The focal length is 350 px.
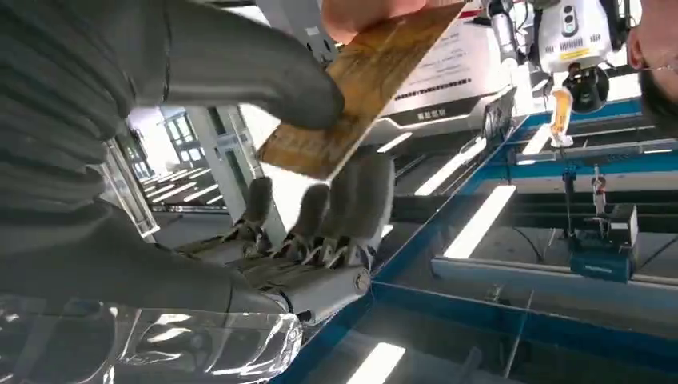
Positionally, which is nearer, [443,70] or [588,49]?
[588,49]

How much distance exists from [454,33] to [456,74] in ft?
2.490

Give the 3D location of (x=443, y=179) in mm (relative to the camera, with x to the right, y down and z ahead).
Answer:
(1358, -199, 4531)

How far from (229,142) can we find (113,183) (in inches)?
48.29

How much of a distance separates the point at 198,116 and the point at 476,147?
3494 millimetres

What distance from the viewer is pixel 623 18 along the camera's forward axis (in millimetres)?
1471

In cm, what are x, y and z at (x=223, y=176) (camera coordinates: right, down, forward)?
(-137.1, -21.7, 407.0)

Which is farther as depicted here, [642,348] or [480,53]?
[480,53]

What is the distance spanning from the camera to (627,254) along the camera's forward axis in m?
1.725

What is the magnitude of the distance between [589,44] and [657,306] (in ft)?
4.580

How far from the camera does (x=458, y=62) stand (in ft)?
22.227

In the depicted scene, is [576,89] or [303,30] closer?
[303,30]

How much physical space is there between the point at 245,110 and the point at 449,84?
5168 millimetres

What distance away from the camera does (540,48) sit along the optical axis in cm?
164.4

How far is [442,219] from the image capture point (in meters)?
3.492

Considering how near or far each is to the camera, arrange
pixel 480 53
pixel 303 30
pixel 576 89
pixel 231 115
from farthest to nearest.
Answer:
pixel 480 53, pixel 231 115, pixel 576 89, pixel 303 30

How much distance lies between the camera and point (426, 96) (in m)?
7.538

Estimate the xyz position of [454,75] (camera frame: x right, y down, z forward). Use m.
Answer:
(2.308, -2.398, 6.922)

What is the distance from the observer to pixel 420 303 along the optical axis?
7.572ft

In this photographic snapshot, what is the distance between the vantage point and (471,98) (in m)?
6.896

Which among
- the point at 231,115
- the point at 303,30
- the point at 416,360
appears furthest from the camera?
the point at 231,115

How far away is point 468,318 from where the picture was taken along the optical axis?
212.0cm

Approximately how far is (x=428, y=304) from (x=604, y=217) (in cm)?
111.0
